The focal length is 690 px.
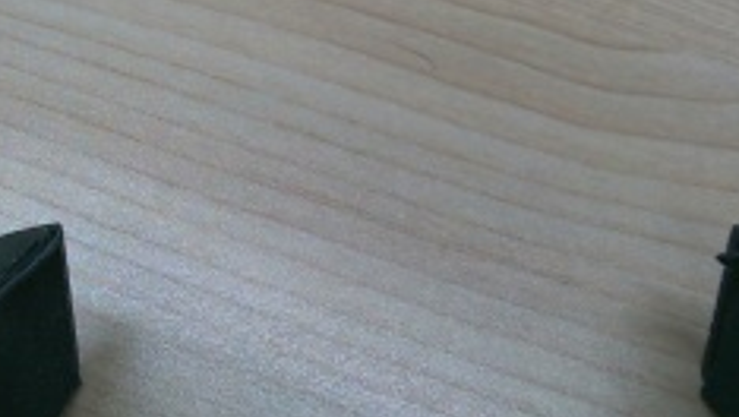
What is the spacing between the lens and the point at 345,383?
97 mm

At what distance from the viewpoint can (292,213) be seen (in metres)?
0.11

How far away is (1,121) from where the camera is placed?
114 mm

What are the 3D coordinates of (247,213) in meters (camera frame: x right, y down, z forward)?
(-0.019, 0.001, 0.108)

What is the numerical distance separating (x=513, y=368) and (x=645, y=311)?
2.2 cm

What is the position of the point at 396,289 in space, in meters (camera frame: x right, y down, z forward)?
(0.004, 0.012, 0.104)

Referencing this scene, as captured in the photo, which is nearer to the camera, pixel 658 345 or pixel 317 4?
pixel 658 345

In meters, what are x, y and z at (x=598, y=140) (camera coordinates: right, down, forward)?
(0.038, -0.011, 0.117)

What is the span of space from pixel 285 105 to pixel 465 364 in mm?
52

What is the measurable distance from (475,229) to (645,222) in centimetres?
2.7

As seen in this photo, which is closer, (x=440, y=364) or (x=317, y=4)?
(x=440, y=364)

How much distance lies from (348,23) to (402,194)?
37 mm

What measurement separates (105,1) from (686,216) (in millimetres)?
109

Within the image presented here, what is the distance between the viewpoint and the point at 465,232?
108mm

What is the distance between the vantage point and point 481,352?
10.0 centimetres

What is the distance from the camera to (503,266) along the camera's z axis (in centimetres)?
10.6

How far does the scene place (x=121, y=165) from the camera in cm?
11.1

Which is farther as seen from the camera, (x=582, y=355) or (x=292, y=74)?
(x=292, y=74)

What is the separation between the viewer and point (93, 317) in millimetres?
99

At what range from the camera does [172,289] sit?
0.10 metres

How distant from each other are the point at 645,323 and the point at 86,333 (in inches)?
3.23
